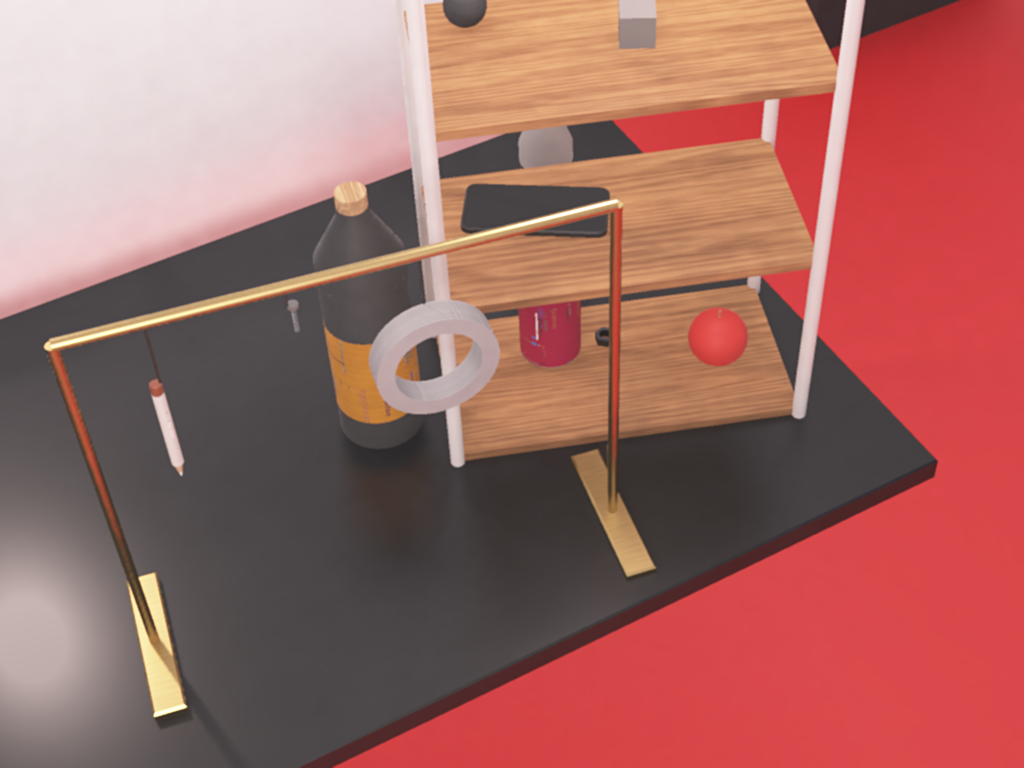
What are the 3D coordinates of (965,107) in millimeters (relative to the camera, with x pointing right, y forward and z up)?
(868, 3110, 529)

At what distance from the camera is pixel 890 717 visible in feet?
7.271

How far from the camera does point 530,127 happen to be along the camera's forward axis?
4.504 feet

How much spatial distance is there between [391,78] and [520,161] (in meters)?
0.276

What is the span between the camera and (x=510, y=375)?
1.740m

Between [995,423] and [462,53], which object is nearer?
[462,53]

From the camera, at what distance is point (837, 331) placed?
8.915 feet

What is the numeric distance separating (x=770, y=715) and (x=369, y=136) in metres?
0.950

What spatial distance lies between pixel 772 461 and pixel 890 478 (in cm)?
11.8

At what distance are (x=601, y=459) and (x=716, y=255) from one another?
24.7cm

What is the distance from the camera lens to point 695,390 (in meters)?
1.715

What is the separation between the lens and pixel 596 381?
1.729m

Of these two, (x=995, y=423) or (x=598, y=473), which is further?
(x=995, y=423)

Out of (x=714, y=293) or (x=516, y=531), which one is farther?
(x=714, y=293)

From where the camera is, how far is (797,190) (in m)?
2.964

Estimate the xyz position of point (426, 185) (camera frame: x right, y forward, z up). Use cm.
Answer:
(-7.3, 139.5, 17.0)

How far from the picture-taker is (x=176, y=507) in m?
1.646
